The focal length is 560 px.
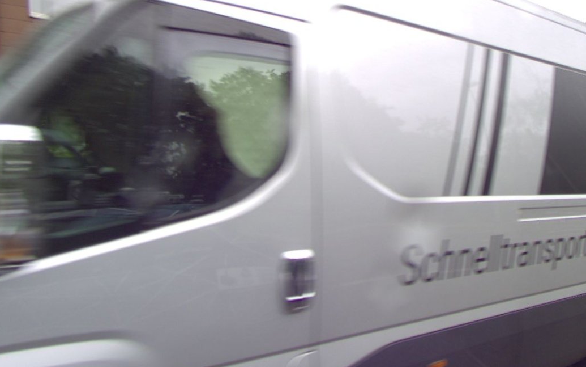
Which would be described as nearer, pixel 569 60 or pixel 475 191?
pixel 475 191

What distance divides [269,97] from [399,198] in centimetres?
73

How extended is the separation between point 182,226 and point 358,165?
830mm

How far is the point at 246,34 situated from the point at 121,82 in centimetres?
49

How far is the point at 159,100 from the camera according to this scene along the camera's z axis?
1.81 metres

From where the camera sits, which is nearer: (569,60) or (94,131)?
(94,131)

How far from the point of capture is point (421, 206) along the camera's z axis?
2.51 m

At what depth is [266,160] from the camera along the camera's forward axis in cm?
211

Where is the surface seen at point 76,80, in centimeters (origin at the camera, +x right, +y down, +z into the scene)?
(-63, -29, 171)

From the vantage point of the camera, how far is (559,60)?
3.33 m

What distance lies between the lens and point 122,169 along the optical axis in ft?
6.03

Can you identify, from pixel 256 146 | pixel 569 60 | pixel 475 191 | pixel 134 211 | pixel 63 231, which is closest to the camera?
pixel 63 231

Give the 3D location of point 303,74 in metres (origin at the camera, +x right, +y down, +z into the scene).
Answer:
(0.04, -0.40, 2.15)

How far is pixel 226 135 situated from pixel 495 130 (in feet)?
5.14

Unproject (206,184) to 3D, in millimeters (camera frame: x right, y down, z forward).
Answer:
(-286, 3, 1919)

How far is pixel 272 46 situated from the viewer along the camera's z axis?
7.05 ft

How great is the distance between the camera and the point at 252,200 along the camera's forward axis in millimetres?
1989

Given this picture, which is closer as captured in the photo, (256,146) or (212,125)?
(212,125)

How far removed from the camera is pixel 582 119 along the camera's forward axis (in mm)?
3424

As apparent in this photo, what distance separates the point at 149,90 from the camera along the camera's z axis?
1867mm

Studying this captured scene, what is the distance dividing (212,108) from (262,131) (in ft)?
0.64

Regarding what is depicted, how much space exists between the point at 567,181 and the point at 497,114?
2.57 ft

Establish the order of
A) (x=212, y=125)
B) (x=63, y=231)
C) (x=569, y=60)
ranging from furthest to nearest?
(x=569, y=60), (x=212, y=125), (x=63, y=231)
